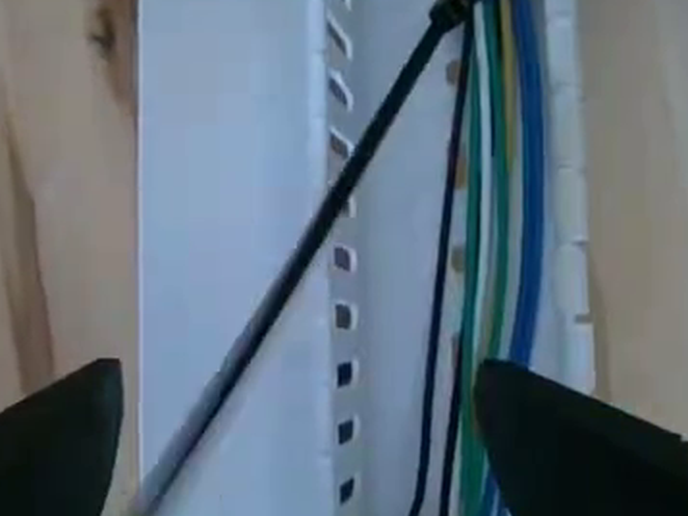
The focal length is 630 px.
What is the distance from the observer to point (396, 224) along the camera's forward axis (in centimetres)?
18.0

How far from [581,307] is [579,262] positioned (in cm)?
1.3

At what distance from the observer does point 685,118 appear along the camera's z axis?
216 mm

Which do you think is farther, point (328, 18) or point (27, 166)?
point (328, 18)

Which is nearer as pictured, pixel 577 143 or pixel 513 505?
pixel 513 505

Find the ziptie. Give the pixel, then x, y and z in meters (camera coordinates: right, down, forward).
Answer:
(299, 258), at (-0.012, 0.000, 0.168)

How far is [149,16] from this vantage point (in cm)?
16.3

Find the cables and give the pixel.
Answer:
(500, 230)

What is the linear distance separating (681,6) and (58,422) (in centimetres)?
22.8

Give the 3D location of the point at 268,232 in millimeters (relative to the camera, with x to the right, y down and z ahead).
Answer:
(-20, -7, 166)

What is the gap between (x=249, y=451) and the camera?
158 mm

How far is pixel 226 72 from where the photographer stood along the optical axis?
0.167m

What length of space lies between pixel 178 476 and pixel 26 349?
0.050m

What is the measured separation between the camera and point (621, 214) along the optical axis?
0.204 metres

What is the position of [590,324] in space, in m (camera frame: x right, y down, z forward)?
(0.071, 0.020, 0.196)

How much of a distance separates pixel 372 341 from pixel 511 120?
70mm

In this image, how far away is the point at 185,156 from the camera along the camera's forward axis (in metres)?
0.162

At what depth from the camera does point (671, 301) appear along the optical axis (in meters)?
0.206

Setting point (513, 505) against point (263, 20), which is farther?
point (263, 20)
